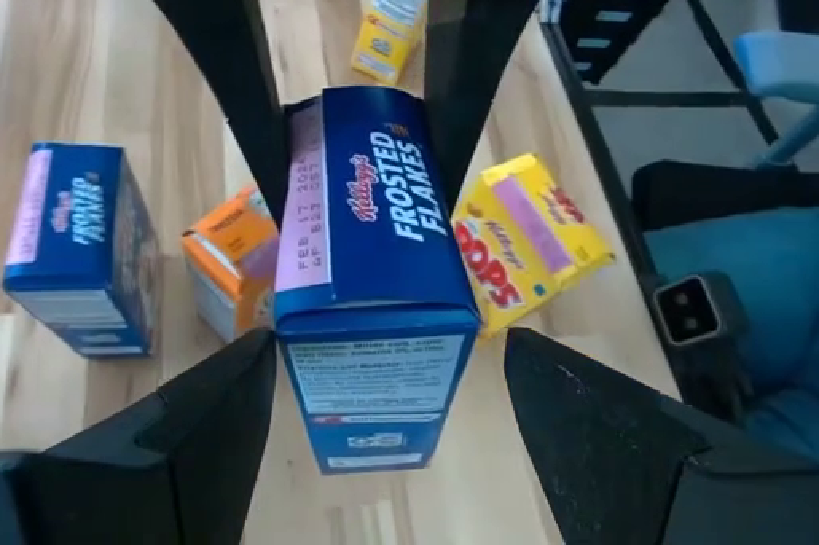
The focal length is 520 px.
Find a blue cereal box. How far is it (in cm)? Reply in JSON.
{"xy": [373, 303], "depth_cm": 10.3}
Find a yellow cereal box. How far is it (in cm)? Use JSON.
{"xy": [391, 21], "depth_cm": 39.7}
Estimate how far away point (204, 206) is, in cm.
37.4
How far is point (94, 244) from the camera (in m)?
0.22
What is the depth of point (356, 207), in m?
0.12
